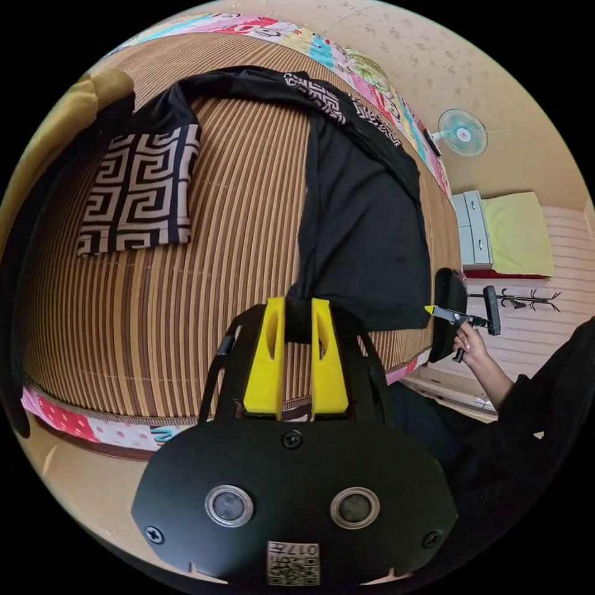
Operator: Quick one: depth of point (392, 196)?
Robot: ~32.9cm.
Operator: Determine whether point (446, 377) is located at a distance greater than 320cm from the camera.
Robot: No.
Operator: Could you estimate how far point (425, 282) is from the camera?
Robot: ~40.6cm.
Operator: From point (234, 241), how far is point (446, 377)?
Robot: ~298.4cm.
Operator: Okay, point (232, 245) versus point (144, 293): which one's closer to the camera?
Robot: Point (144, 293).
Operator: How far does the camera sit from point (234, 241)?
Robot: ~16.5cm.
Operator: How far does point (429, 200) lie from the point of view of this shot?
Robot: ~51.3cm.
